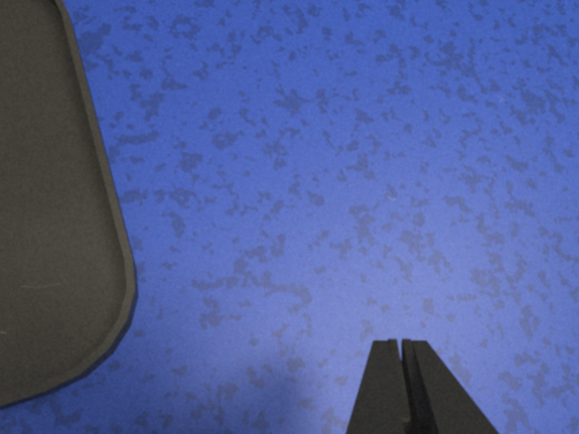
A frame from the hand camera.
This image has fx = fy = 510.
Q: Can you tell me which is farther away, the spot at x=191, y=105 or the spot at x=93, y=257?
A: It would be the spot at x=191, y=105.
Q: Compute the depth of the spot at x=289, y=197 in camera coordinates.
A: That's 19.4 cm.
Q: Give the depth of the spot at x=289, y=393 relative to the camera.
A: 16.9 cm.
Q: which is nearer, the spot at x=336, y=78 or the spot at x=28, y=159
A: That's the spot at x=28, y=159.
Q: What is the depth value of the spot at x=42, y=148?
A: Estimated at 18.3 cm.
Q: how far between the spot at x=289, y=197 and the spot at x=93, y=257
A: Approximately 7.0 cm.
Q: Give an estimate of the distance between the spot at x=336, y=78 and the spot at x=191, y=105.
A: Around 6.2 cm, point to point.
